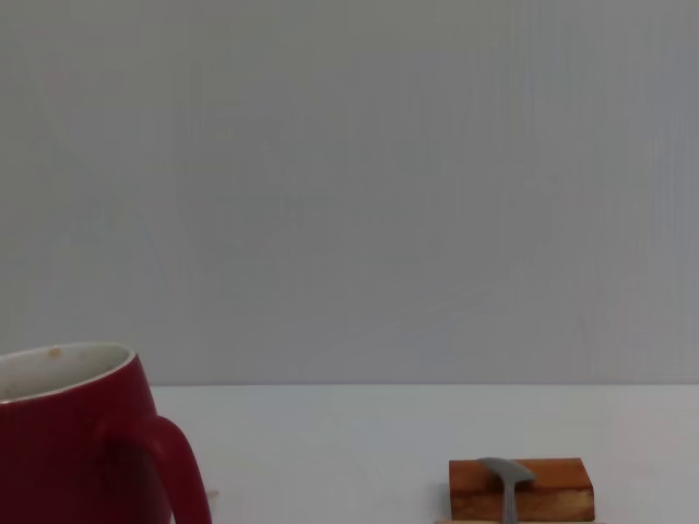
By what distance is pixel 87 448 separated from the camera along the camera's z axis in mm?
244

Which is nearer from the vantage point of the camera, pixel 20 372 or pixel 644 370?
pixel 20 372

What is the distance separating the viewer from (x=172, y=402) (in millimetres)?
478

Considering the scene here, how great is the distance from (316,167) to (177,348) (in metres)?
0.18

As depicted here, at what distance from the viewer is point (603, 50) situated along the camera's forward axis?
1.332 feet

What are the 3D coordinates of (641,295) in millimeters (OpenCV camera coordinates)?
(187, 21, 437)

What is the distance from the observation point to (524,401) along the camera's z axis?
0.43m

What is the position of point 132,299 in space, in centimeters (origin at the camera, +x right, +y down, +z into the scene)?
(-16.9, 2.7, 50.0)

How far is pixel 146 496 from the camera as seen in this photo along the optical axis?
26.2 cm

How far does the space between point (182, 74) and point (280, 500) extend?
28.5 centimetres

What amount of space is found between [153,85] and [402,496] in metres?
0.31

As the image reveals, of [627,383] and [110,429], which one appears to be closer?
[110,429]

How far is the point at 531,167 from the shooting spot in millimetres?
429

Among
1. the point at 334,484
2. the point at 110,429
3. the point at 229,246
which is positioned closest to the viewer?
the point at 110,429

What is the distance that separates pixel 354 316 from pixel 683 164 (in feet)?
0.77

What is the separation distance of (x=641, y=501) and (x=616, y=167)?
0.21 meters

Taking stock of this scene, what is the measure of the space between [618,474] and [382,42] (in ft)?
0.94

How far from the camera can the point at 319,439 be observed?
1.287ft

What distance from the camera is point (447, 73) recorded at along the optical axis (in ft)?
1.38

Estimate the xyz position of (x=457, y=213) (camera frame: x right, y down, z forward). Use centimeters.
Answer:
(6.7, -3.4, 44.3)

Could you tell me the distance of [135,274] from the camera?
0.49m

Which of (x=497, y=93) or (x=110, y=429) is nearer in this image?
(x=110, y=429)

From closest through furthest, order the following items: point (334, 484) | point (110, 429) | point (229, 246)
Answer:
point (110, 429) → point (334, 484) → point (229, 246)
